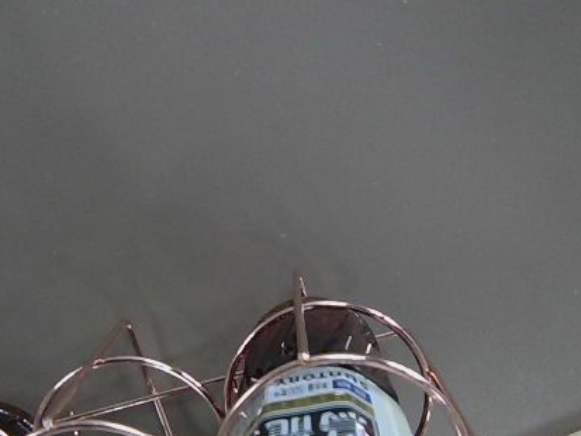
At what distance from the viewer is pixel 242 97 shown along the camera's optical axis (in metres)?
0.314

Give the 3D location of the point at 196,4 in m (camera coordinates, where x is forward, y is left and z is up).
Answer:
(0.305, 0.044, 0.099)

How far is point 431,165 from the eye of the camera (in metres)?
0.332

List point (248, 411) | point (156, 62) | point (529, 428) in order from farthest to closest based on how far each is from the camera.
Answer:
point (529, 428), point (156, 62), point (248, 411)

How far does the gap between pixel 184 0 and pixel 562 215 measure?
0.218 m

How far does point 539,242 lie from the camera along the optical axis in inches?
13.61

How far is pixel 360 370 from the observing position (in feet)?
0.729

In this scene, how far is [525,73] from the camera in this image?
330 millimetres

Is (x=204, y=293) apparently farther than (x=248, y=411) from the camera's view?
Yes

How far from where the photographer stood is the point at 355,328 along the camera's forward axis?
11.82 inches

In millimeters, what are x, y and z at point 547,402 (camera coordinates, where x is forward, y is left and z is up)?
(360, -141, -102)

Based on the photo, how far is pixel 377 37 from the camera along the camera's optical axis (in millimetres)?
318

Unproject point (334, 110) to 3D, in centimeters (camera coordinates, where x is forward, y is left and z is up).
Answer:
(32.1, -2.1, 5.2)

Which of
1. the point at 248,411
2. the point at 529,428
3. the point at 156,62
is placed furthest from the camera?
the point at 529,428

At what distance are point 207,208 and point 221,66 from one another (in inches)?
2.69

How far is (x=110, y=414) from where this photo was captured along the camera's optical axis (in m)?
0.333

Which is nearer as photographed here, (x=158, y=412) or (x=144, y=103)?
(x=144, y=103)

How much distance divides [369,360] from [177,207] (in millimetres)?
138

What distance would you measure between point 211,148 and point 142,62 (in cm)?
5.1

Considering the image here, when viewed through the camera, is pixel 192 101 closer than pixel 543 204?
Yes

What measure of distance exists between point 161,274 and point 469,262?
0.159 metres

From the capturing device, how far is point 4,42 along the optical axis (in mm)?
297

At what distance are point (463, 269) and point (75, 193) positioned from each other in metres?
0.201
